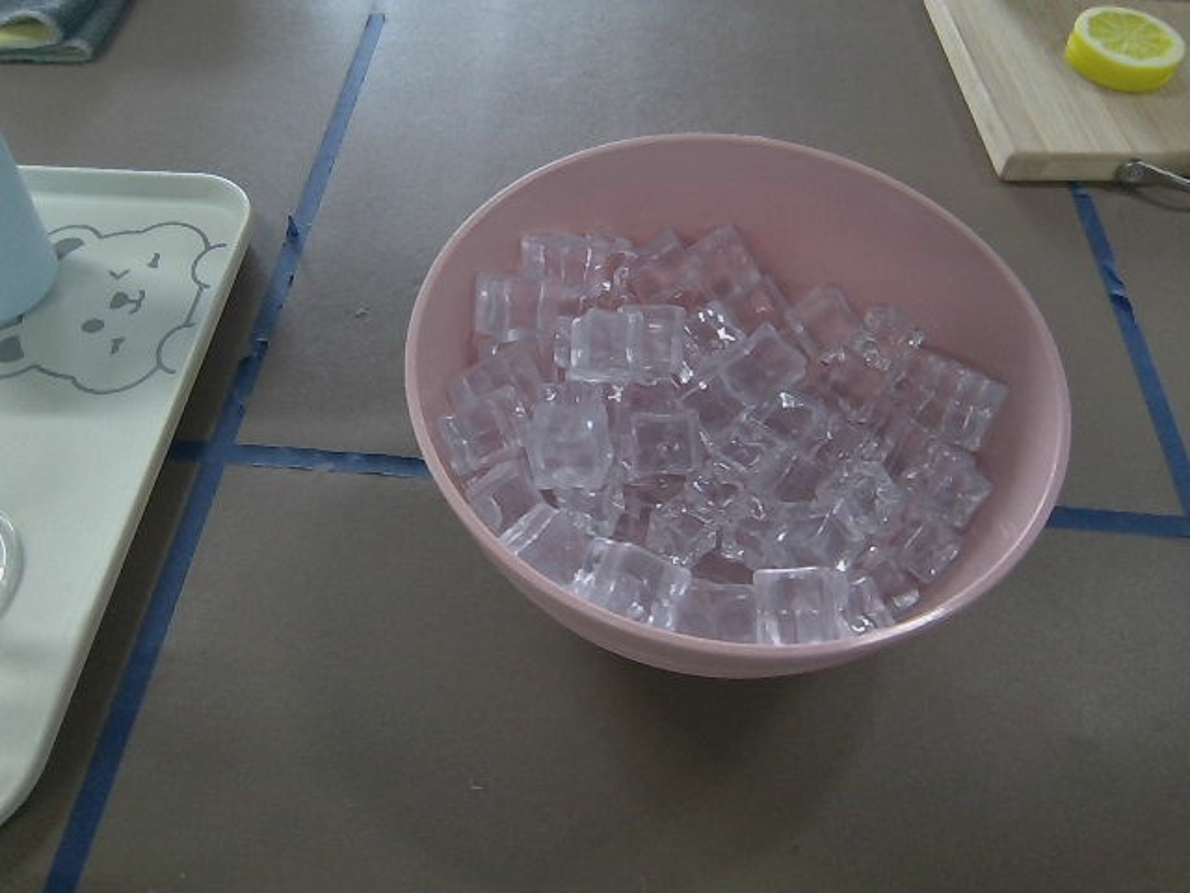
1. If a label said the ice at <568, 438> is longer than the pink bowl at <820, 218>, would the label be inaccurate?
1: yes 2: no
1
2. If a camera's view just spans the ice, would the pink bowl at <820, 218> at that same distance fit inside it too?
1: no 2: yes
1
